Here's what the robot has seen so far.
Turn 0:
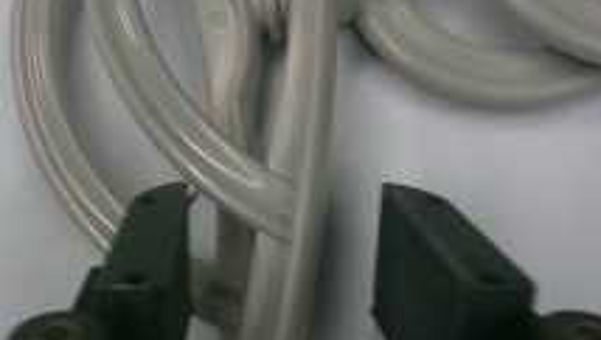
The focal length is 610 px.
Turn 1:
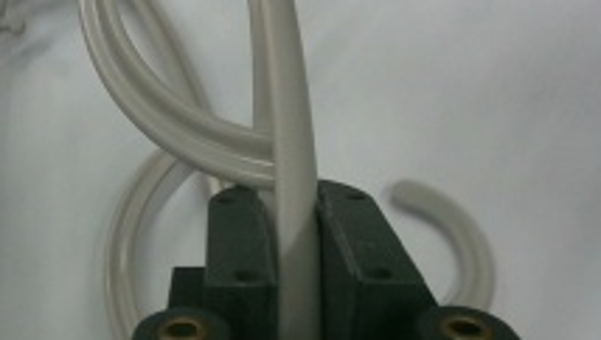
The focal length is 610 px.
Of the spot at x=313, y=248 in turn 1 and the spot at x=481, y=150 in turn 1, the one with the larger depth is the spot at x=481, y=150 in turn 1.
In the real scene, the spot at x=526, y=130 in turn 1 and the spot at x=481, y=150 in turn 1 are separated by 24 millimetres, point to point.
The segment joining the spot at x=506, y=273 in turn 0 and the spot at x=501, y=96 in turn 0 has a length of 55 millimetres.
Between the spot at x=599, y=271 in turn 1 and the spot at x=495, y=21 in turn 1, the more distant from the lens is the spot at x=495, y=21 in turn 1.
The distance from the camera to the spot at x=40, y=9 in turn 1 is 271 millimetres.
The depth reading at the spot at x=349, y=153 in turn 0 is 125 millimetres.
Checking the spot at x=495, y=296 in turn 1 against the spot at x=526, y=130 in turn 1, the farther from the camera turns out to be the spot at x=526, y=130 in turn 1.
